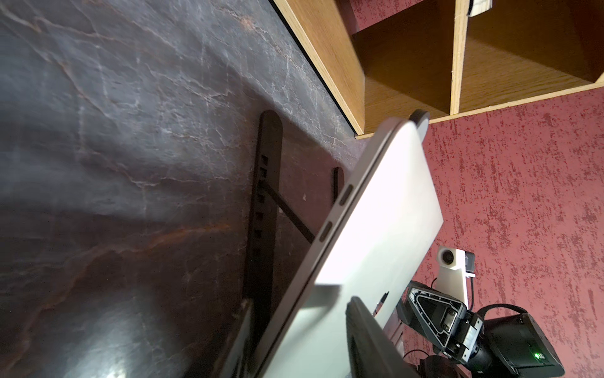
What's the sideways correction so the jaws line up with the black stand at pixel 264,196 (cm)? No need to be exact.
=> In the left-right direction, the black stand at pixel 264,196 is displaced from the claw by 3 cm left.
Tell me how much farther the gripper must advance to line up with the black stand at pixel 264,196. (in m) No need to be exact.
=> Moving straight along its axis, the tool tip reaches the level of the black stand at pixel 264,196 after 0.10 m.
